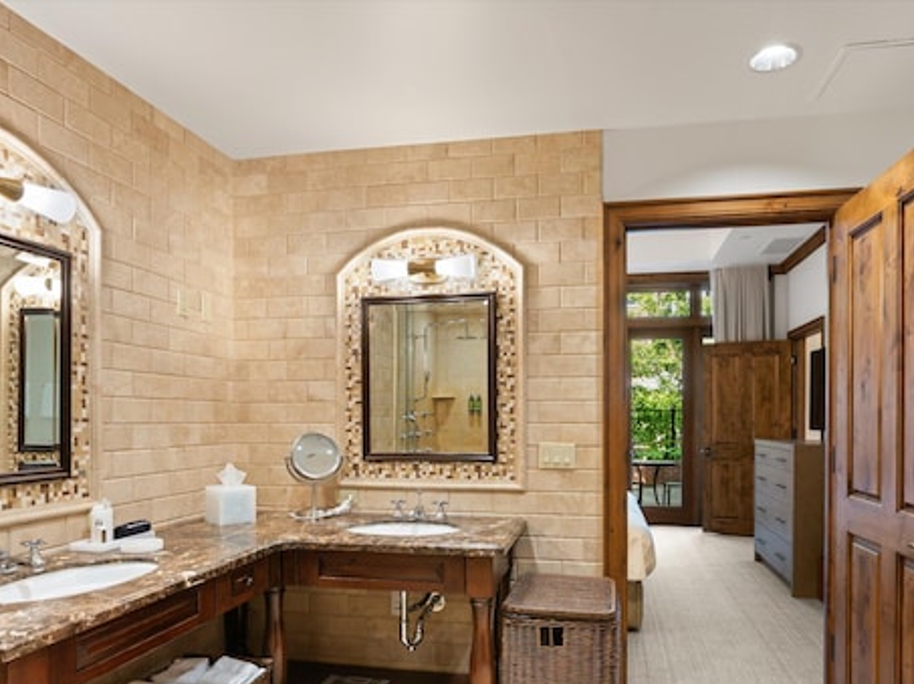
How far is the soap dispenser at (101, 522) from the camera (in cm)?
212.7
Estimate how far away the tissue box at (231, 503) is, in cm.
267.4
